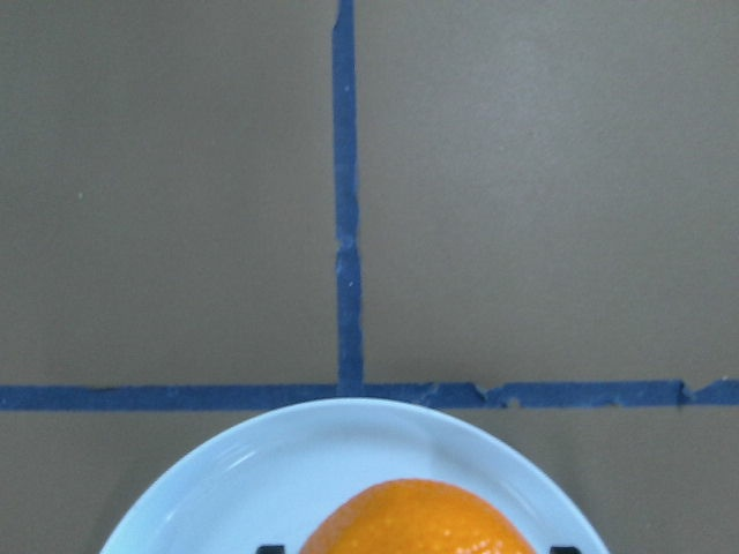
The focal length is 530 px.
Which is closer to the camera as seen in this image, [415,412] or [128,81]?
[415,412]

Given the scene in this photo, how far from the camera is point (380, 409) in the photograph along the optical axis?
7.19 inches

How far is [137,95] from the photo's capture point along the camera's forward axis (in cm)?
22.8

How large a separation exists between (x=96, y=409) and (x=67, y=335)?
0.103 feet

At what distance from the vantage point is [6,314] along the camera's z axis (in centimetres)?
21.0

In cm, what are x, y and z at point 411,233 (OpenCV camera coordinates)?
(1.6, -1.7, 21.4)

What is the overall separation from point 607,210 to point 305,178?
0.405 feet

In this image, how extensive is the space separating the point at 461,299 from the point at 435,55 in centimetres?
10.6

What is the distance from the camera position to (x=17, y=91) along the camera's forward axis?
230 millimetres

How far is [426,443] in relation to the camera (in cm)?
18.7

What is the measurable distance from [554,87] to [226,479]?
203 millimetres

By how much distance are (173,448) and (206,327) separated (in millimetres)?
46

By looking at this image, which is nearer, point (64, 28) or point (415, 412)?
point (415, 412)

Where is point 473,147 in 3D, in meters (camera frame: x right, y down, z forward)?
(0.043, -0.053, 0.222)

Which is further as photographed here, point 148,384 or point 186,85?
point 186,85

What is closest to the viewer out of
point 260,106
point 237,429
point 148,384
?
point 237,429

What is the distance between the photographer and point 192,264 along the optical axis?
0.213m

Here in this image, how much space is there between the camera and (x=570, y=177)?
8.60 inches

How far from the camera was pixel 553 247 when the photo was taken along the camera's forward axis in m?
0.212

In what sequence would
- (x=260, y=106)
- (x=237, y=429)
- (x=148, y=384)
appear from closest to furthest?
(x=237, y=429) < (x=148, y=384) < (x=260, y=106)

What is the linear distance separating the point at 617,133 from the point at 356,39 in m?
0.117

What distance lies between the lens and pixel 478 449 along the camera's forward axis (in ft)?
0.597

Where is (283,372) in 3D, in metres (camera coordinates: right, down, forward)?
(-0.034, 0.037, 0.205)
